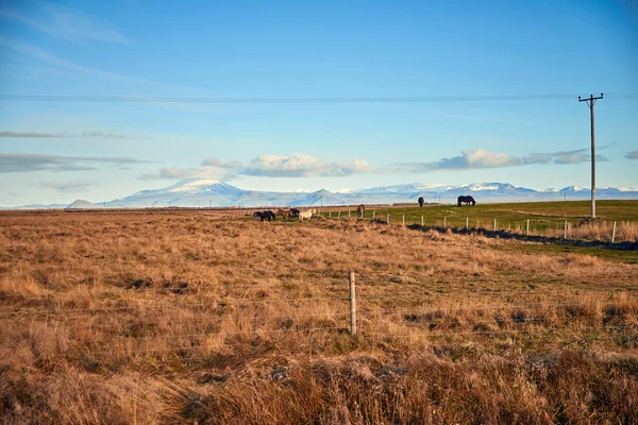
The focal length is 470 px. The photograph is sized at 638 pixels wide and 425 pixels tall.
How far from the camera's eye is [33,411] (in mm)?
6152

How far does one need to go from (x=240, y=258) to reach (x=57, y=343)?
16.4 m

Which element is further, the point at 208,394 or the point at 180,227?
the point at 180,227

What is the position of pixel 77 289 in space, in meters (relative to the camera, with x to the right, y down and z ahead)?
(-8.43, 2.69, 16.34)

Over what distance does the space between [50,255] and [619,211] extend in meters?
65.9

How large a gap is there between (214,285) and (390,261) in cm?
1022

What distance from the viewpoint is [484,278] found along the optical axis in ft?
64.8

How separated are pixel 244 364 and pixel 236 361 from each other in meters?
0.28

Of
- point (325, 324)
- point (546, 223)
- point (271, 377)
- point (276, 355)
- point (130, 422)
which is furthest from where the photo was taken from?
point (546, 223)

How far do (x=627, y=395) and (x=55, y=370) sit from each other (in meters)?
8.76

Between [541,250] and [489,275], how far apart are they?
46.1 feet

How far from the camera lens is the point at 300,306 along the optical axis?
12961mm

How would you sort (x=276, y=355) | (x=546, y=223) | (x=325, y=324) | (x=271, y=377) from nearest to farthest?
(x=271, y=377)
(x=276, y=355)
(x=325, y=324)
(x=546, y=223)

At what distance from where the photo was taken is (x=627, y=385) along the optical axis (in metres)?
6.57

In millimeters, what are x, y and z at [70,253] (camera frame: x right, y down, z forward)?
(-13759, 2269, 26000)

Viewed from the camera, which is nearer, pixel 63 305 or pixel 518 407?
pixel 518 407

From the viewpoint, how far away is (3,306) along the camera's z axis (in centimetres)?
1438

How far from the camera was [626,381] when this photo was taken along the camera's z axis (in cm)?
653

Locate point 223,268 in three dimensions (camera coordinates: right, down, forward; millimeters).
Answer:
(-4440, 2605, 21891)

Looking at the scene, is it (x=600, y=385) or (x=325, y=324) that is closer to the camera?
(x=600, y=385)

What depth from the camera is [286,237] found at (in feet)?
132

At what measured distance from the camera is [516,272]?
857 inches

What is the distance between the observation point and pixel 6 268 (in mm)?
21297
